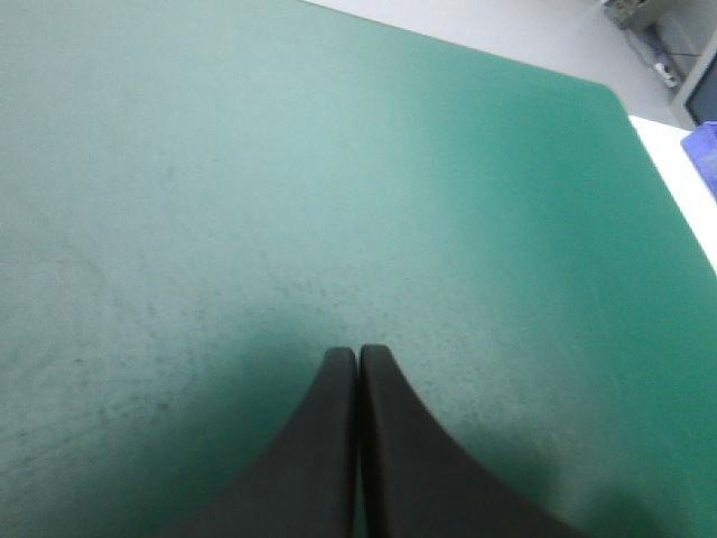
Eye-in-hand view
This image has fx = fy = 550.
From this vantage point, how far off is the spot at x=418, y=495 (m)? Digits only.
0.066
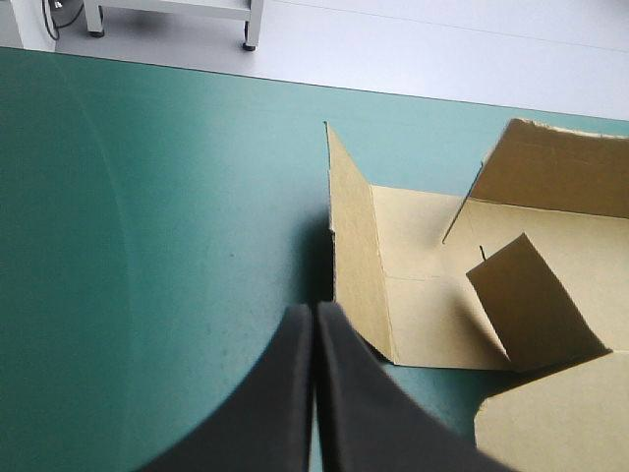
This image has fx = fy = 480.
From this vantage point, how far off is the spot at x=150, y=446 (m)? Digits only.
0.306
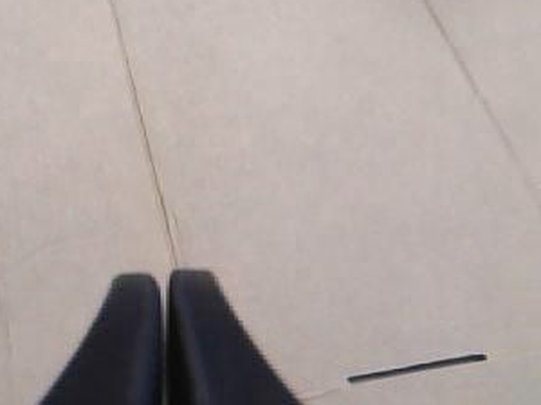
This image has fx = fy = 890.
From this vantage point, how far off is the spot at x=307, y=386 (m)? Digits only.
0.360
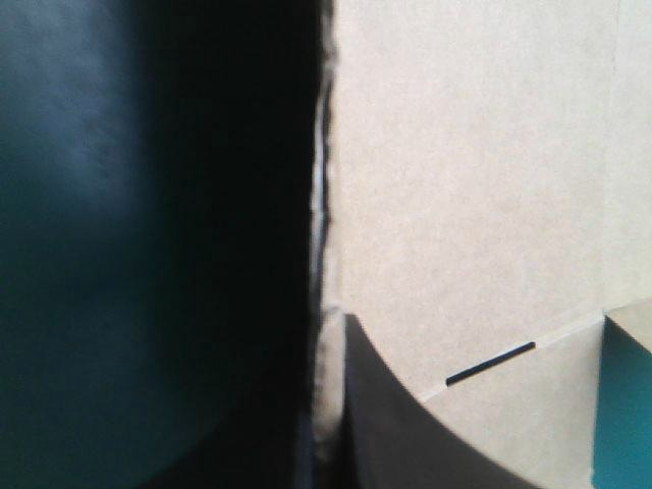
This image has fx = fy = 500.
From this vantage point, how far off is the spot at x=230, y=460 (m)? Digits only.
0.064
